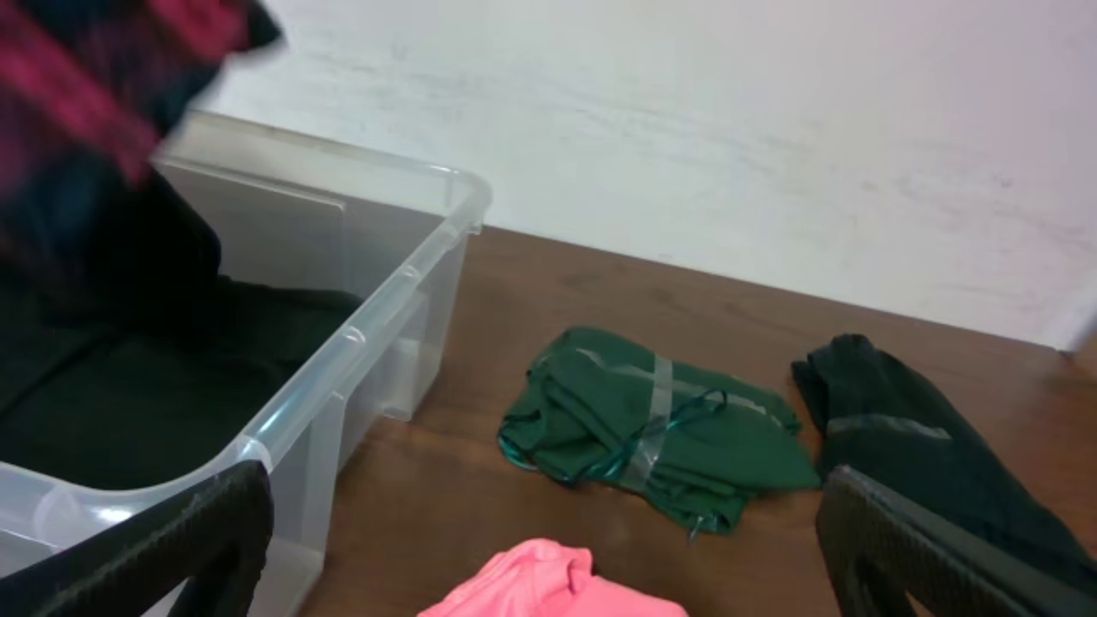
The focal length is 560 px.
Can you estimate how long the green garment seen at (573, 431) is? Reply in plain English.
It's 6.5 inches long.

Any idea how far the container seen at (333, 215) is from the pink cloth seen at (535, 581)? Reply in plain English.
My estimate is 10.1 inches.

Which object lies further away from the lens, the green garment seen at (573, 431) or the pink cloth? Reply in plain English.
The green garment is the farther one.

